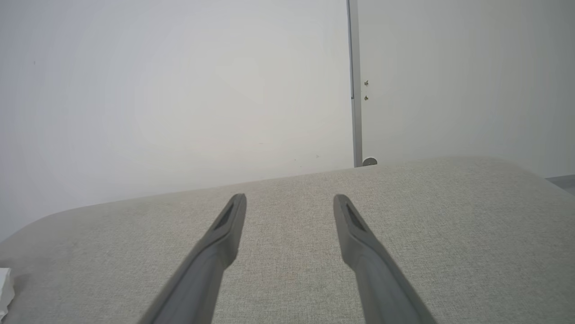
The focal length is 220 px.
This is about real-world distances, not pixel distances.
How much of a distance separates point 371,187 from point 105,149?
29.19 inches

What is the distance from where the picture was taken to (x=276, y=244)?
27.4 cm

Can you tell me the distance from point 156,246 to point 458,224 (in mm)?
396

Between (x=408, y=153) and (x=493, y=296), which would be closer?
(x=493, y=296)

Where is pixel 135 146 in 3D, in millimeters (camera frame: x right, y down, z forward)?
(-438, -48, 640)

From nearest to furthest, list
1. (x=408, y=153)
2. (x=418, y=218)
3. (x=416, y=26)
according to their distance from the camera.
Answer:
1. (x=418, y=218)
2. (x=416, y=26)
3. (x=408, y=153)

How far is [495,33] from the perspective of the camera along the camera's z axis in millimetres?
494

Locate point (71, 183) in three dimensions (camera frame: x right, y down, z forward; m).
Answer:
(-0.707, 0.067, 0.709)

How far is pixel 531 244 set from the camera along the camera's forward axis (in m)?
0.219

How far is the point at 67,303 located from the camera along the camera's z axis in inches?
9.80

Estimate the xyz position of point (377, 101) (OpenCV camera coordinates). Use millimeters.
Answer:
(242, -163, 590)

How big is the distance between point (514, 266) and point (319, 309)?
0.192m

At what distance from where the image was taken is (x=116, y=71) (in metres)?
0.548

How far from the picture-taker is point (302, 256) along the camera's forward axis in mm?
252

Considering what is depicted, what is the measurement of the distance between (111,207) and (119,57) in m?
0.362

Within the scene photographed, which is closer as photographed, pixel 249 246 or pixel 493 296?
pixel 493 296

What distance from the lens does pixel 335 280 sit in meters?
0.221

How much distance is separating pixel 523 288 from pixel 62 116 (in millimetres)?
980

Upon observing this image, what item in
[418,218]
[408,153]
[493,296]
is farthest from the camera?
[408,153]

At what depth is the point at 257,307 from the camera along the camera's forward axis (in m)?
0.211

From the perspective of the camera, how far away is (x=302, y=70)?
1.736 ft

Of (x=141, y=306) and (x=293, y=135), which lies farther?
(x=293, y=135)

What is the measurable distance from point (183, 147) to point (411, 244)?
23.44 inches
